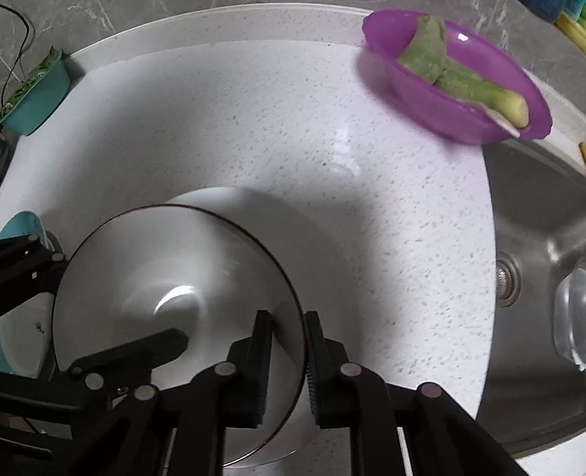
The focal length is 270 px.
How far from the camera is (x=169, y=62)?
309mm

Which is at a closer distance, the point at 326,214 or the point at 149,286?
the point at 149,286

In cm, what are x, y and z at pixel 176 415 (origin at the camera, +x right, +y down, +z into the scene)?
(-3.4, 5.1, 5.9)

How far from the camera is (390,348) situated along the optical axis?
0.162 m

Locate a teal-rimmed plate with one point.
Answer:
[20,229]

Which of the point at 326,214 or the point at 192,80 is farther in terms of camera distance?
the point at 192,80

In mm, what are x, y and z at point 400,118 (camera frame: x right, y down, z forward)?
(110, -123, 236)

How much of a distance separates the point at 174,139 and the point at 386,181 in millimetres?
210

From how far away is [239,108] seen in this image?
9.87 inches

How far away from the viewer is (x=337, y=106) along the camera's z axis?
0.799 ft

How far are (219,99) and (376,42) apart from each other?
17.6 centimetres

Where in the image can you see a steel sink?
[552,255]

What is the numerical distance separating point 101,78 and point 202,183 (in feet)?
1.272

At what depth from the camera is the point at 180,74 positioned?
0.290 meters

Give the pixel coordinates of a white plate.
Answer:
(284, 229)

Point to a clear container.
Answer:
(580,315)

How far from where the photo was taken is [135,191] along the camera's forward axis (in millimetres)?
224

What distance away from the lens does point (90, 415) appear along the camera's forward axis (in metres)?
0.055

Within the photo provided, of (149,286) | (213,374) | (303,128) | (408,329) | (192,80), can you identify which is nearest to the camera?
(213,374)

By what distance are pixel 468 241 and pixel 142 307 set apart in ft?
0.808

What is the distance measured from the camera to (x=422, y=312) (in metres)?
0.170
